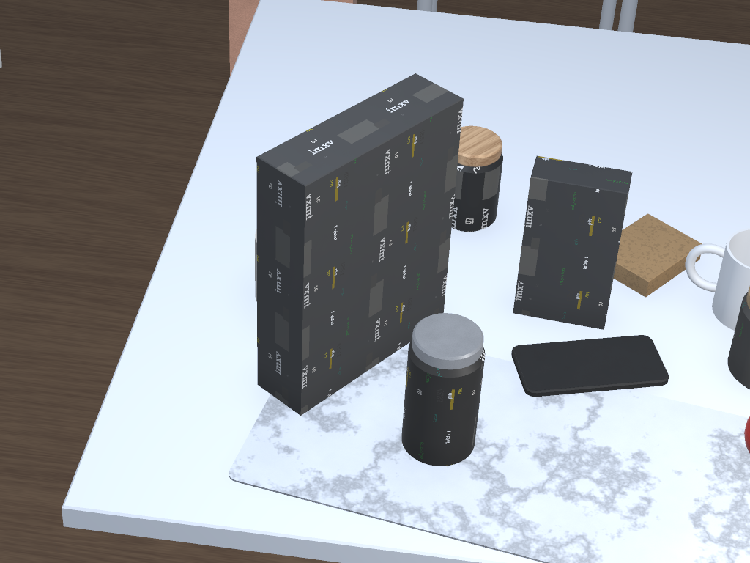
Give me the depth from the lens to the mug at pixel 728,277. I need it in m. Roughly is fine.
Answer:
1.6
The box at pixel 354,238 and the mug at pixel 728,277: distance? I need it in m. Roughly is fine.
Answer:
0.4
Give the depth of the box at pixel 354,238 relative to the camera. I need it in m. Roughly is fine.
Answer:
1.4
